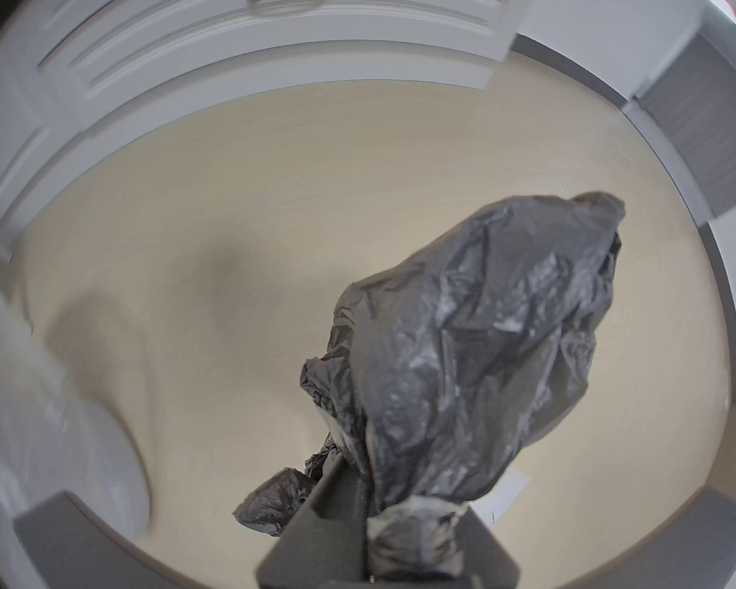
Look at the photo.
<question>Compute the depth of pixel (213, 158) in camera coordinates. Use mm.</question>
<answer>265</answer>
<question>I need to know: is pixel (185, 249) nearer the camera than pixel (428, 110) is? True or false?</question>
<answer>True.</answer>
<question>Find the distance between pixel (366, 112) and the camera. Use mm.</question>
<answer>313</answer>
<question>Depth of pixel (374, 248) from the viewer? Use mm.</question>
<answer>239</answer>
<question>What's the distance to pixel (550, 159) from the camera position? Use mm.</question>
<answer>341</answer>
